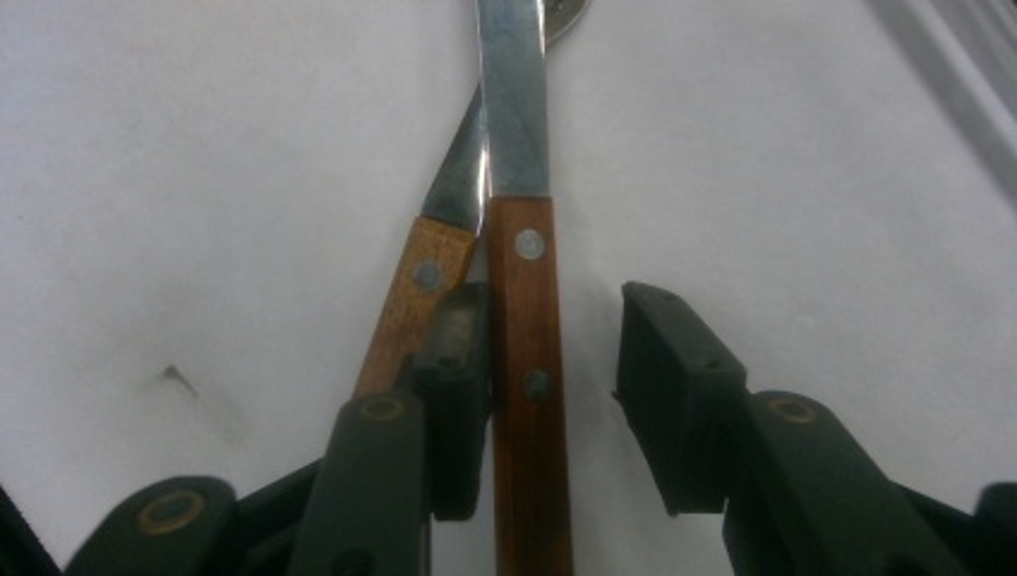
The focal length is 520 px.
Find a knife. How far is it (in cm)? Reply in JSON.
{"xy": [531, 464], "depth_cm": 8.5}
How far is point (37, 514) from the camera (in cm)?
11.7
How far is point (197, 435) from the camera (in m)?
0.117
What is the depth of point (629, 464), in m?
0.117
